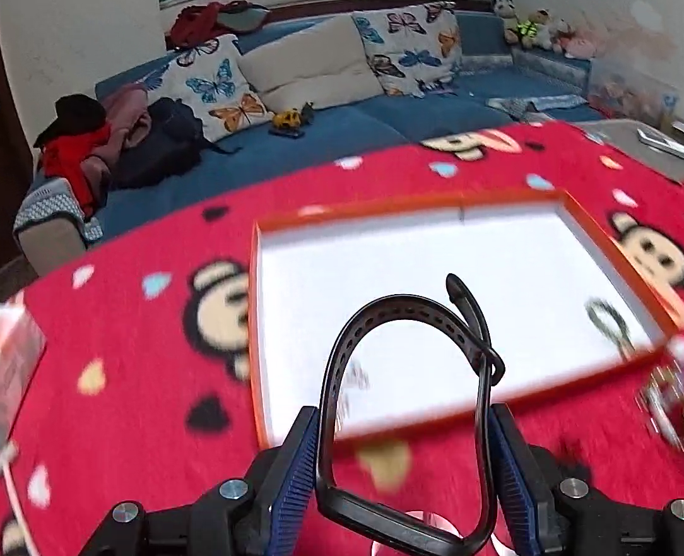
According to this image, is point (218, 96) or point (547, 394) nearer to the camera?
point (547, 394)

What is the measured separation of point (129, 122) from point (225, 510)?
1502mm

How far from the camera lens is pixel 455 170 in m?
0.429

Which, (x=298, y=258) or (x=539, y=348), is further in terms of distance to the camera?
(x=298, y=258)

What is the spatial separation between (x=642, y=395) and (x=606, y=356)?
0.042m

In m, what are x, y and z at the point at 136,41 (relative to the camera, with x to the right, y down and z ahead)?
(-1.013, -1.114, 1.395)

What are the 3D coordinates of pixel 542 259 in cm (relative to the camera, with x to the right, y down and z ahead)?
(17.5, -1.9, 31.0)

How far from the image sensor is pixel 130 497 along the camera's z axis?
0.194m

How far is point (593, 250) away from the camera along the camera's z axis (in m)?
0.305

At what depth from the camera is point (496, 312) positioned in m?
0.272

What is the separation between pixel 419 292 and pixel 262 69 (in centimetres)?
157.7

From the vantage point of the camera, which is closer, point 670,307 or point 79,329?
point 670,307

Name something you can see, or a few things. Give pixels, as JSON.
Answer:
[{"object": "orange tray", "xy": [463, 408]}, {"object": "black wristband", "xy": [414, 416]}, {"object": "green bead bracelet", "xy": [609, 319]}]

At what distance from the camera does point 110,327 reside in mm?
302

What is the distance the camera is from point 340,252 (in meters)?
0.329

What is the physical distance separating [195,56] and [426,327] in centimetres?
163.3

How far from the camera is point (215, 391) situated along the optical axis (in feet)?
0.814

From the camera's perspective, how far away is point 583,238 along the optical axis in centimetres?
31.9
